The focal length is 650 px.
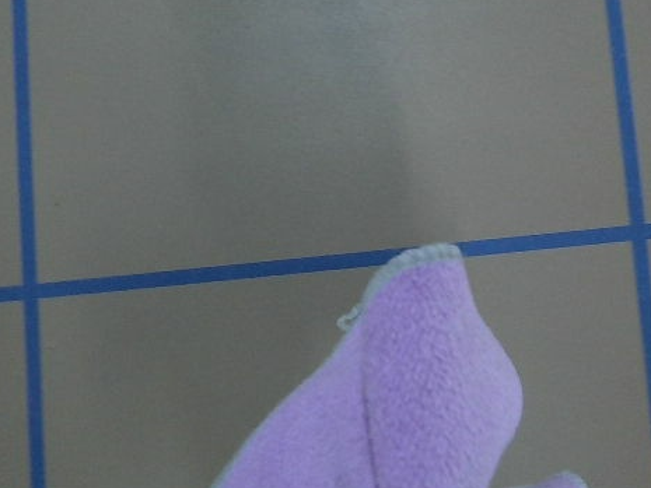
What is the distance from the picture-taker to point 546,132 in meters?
0.425

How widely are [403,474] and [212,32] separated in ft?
1.205

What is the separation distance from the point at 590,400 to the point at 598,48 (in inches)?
9.15

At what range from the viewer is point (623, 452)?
0.403m

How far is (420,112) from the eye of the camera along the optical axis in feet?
1.413

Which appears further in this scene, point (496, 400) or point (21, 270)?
point (21, 270)

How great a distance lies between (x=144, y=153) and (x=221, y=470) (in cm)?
21.4

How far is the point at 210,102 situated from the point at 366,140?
10.7cm

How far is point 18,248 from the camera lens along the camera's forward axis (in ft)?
1.433

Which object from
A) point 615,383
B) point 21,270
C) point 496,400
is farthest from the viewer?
point 21,270

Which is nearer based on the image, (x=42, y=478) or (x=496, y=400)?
(x=496, y=400)

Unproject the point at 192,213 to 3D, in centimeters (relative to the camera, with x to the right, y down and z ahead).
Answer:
(-8.8, -2.0, 43.3)

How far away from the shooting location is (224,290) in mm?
427

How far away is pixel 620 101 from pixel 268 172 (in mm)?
238

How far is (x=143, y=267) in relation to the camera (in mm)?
431

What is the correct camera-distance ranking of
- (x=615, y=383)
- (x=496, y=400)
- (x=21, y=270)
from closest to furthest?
(x=496, y=400), (x=615, y=383), (x=21, y=270)

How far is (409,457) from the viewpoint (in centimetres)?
14.9

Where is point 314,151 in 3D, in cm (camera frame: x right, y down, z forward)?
(-0.7, -6.1, 43.2)

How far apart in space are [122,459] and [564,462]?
28.4 centimetres

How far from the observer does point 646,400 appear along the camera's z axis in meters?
0.405

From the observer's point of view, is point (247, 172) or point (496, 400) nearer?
point (496, 400)

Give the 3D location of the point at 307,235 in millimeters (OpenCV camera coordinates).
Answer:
(-12, -5, 427)

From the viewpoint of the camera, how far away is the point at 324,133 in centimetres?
43.3
